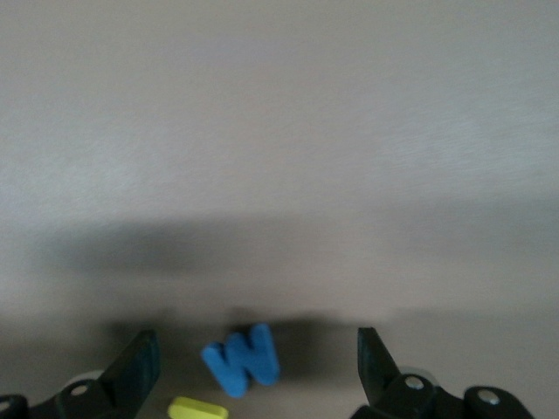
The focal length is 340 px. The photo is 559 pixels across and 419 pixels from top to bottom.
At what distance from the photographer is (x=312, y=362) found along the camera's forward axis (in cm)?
18.8

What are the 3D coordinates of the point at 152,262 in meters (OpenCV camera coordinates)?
(-0.075, 0.030, 0.195)

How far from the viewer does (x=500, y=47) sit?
0.17m

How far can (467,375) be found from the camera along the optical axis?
0.585ft

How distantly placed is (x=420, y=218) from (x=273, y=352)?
0.11 m

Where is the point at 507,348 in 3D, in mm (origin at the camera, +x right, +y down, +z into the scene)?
(118, 72, 176)

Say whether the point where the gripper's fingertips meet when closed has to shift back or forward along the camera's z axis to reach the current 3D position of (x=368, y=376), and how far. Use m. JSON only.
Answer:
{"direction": "back", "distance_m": 0.033}

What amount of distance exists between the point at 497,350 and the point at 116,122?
0.24m

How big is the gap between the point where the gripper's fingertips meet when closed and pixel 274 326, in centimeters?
2.7

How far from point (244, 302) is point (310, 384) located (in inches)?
2.32

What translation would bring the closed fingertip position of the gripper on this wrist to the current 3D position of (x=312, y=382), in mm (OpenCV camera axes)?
(28, 36, 24)

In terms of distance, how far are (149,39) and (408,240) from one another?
0.18 metres

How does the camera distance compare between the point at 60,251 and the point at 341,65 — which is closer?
the point at 341,65

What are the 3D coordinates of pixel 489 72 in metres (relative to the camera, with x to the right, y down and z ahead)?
(0.106, -0.071, 0.171)

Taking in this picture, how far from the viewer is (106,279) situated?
19.9 cm

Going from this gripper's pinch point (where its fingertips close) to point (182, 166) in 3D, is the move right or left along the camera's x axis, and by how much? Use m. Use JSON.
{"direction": "left", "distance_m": 0.045}

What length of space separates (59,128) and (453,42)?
22.4 cm

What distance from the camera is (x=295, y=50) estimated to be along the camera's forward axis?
0.18 metres

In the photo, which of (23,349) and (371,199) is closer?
(371,199)

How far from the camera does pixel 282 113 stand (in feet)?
0.60

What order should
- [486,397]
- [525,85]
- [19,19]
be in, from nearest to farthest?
[486,397], [525,85], [19,19]

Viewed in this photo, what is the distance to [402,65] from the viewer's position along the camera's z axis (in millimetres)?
175

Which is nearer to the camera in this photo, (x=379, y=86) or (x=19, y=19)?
(x=379, y=86)

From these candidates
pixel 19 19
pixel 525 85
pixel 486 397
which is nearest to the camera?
pixel 486 397

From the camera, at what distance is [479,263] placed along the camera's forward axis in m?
0.17

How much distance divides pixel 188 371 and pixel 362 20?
0.715 feet

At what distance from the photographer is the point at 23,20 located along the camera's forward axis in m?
0.20
